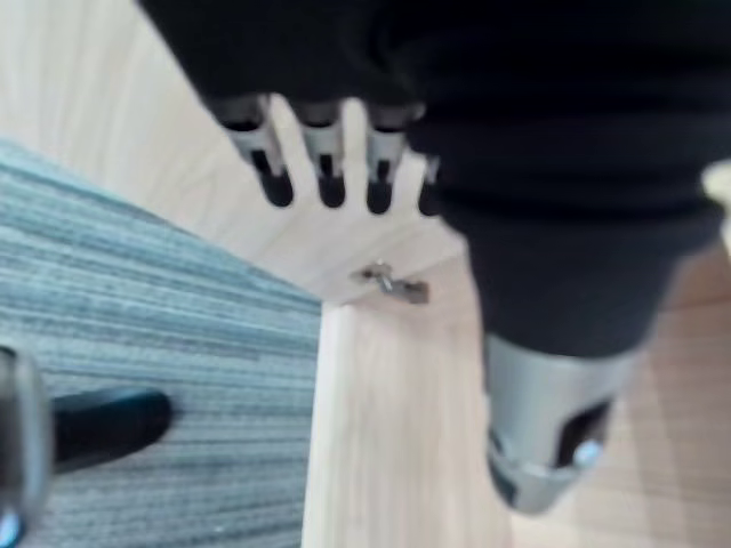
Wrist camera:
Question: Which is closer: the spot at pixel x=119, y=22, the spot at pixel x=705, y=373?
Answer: It's the spot at pixel x=119, y=22.

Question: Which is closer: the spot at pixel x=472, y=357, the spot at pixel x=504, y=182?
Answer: It's the spot at pixel x=504, y=182.

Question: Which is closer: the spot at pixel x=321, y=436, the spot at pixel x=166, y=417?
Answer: It's the spot at pixel x=166, y=417.

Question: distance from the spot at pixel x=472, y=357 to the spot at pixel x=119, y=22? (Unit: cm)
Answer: Looks like 61 centimeters.

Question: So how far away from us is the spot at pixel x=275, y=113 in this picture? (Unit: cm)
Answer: Depth: 22 centimeters.

